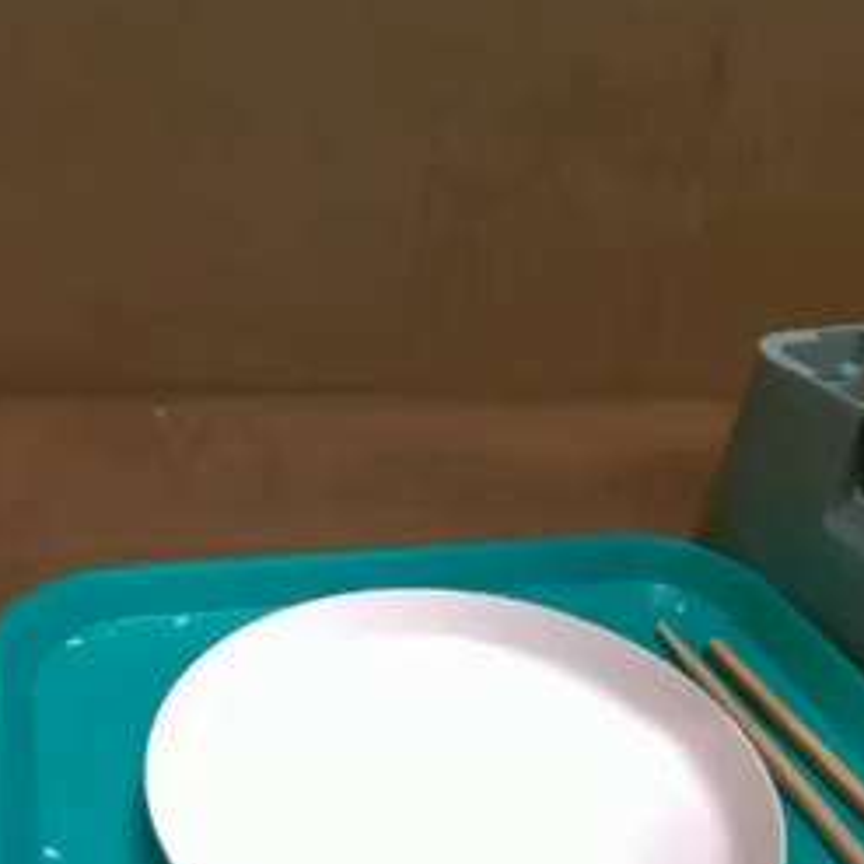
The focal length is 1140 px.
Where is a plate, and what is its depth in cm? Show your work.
Position in the image: (463, 802)
Edges: (148, 818), (781, 818)
Apparent size = 781 - 148 = 633 px
True size ~ 18.3 cm
Distance = focal length * true size / apparent size = 1140 * 18.3 / 633 = 33.0 cm
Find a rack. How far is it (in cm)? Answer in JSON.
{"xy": [830, 438], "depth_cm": 42.9}
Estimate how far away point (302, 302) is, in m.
0.601
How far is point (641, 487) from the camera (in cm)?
56.6
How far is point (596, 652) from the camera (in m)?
0.395
